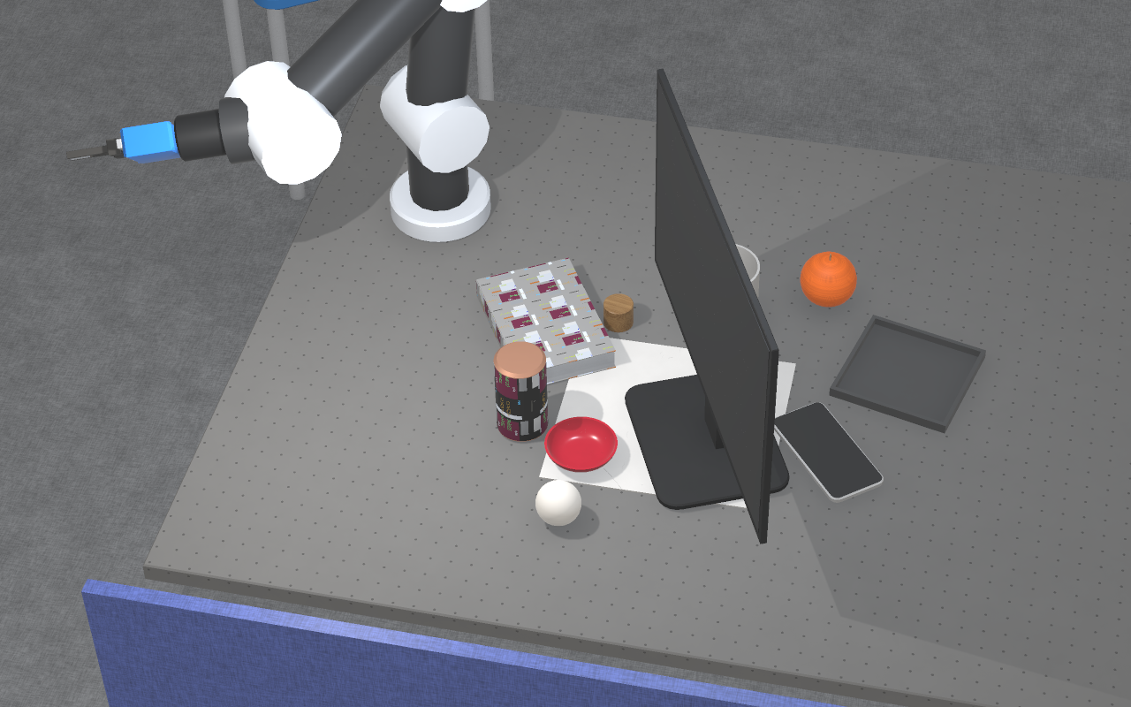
Seen from the camera, the point at [407, 232] lies further off than the point at [257, 611] by about 0.6 meters.
The bowl at [580, 444] has a depth from the camera of 3.0 meters.
The camera depth at the cylinder at [618, 313] is 3.2 meters.
